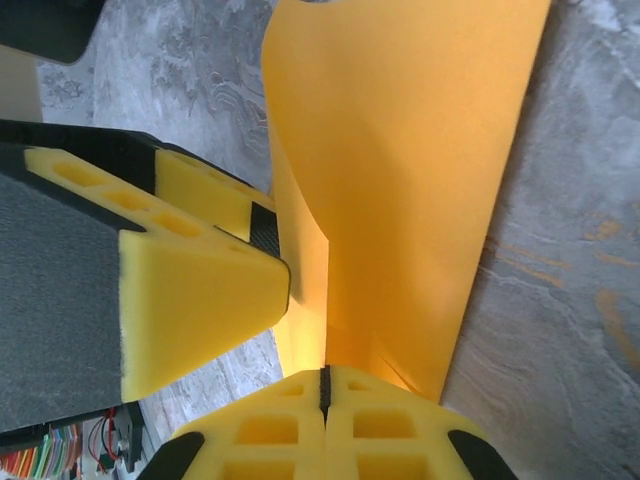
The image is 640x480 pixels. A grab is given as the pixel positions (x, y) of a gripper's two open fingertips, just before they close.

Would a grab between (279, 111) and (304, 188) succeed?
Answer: No

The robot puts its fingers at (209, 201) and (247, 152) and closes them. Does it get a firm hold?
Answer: No

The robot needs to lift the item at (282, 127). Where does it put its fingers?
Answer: [[258, 165], [319, 111]]

